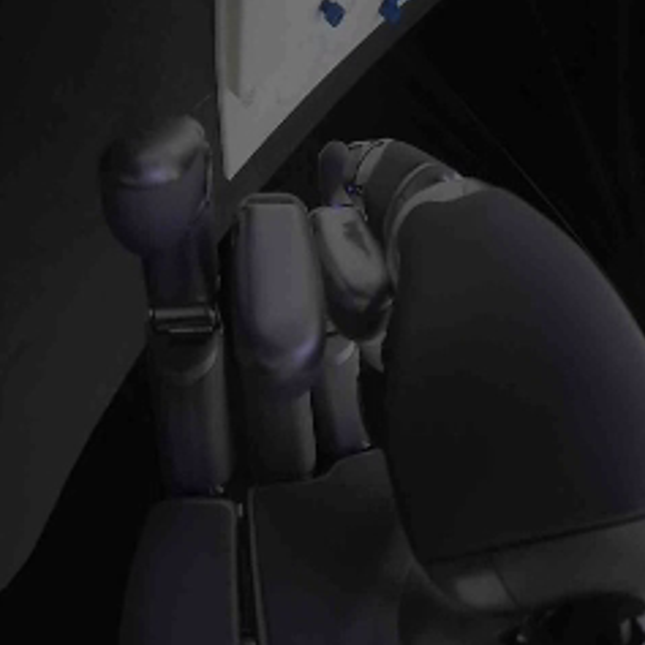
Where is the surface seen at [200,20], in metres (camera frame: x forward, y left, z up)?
(0.163, 0.071, 0.118)

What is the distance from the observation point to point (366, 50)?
41.8cm

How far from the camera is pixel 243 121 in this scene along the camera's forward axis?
10.29 inches

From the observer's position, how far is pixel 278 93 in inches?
11.27

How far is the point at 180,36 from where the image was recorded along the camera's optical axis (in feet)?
0.52

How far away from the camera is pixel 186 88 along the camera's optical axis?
0.631 feet

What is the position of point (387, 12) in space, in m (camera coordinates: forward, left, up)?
(0.339, -0.059, 0.270)

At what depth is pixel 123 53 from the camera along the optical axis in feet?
0.44

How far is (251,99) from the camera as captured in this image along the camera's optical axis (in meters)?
0.25

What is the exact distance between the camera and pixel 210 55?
7.50 inches

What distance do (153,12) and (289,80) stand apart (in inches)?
6.72

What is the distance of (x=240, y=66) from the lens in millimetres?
187

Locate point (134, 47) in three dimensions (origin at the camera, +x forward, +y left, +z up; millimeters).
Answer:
(138, 90, 89)
